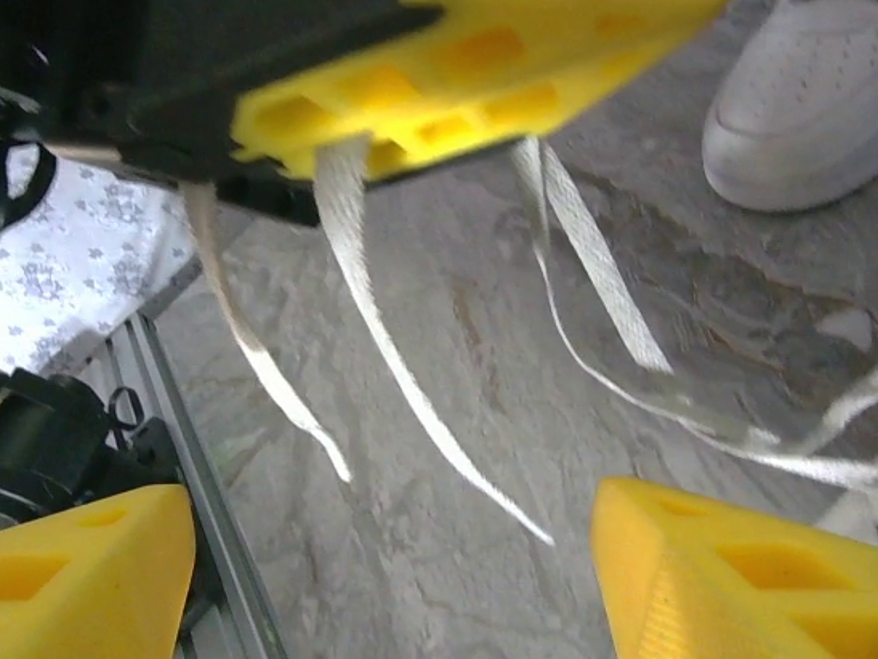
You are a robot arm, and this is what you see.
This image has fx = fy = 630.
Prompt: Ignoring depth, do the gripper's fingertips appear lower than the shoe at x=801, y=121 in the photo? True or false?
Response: True.

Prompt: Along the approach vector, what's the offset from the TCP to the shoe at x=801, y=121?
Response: 22.2 centimetres.

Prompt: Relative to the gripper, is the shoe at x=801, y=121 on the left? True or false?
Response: False.

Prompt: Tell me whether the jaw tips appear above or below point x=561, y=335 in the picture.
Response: Below.

